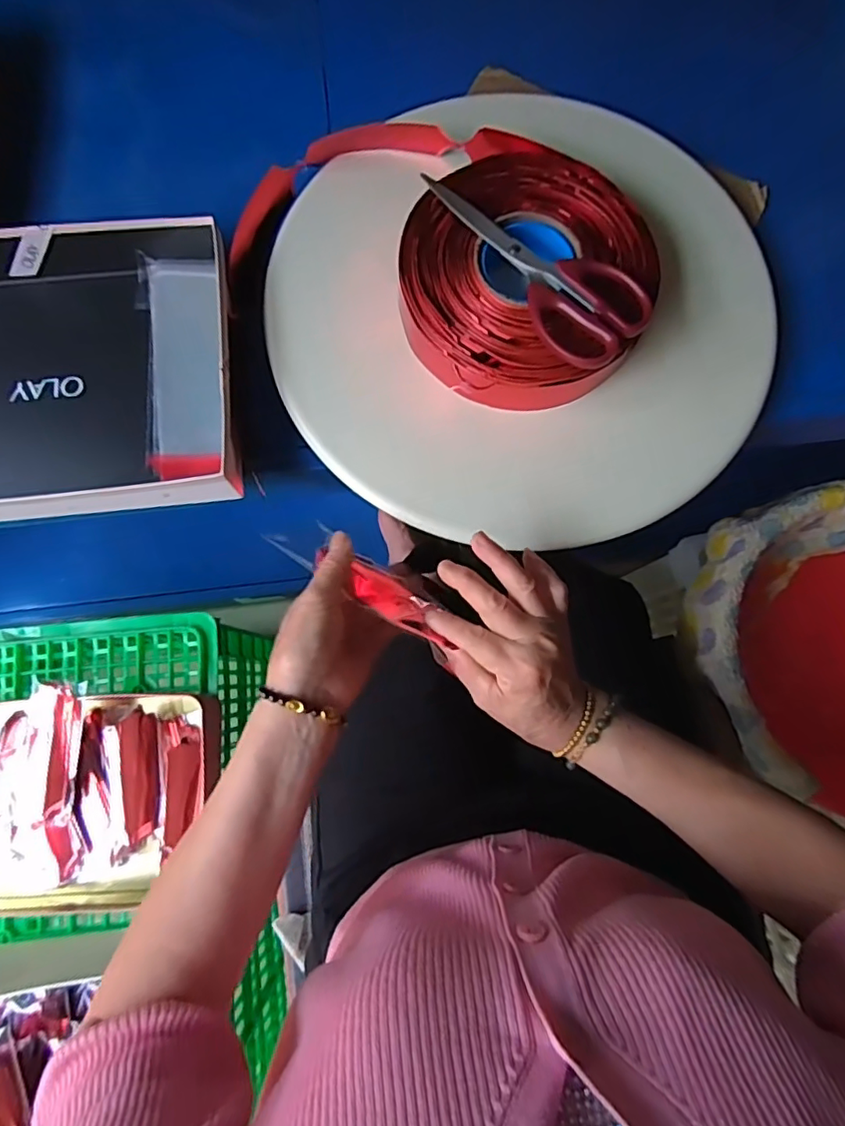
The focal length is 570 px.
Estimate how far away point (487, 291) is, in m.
0.409
